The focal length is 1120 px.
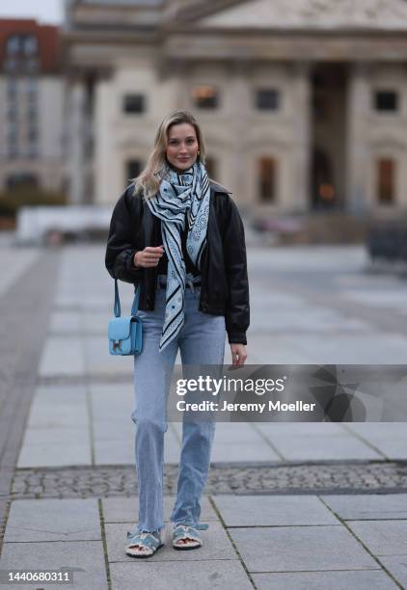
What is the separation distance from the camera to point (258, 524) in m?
6.07

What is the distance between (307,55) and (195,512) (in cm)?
6723

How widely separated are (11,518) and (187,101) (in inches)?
2681

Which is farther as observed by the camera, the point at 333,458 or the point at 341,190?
the point at 341,190

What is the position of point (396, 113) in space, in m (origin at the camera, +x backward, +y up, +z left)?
(-75.25, 12.21, -12.99)

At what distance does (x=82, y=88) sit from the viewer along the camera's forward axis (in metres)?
79.6

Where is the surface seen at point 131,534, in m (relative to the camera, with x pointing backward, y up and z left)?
(-5.52, -1.18, 0.35)

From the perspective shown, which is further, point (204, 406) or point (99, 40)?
point (99, 40)

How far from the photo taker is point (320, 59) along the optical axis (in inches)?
2793

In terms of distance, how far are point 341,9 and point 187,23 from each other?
63990 millimetres

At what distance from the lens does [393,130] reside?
75.2 metres

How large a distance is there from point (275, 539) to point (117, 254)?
1.69m

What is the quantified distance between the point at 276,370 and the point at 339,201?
75320 mm

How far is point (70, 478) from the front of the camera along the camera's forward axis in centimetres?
730

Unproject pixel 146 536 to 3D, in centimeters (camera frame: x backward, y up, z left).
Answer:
(-544, -117, 28)

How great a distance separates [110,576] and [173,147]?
2.05 m

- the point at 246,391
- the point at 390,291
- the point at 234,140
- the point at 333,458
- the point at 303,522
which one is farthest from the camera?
the point at 234,140

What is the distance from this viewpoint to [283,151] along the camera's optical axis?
75438mm

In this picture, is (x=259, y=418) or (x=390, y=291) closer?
(x=259, y=418)

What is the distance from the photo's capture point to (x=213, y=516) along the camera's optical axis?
628 centimetres

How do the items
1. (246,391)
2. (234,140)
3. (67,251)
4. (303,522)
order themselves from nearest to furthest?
1. (246,391)
2. (303,522)
3. (67,251)
4. (234,140)

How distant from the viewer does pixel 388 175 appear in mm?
76125

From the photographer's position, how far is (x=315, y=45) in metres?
69.6
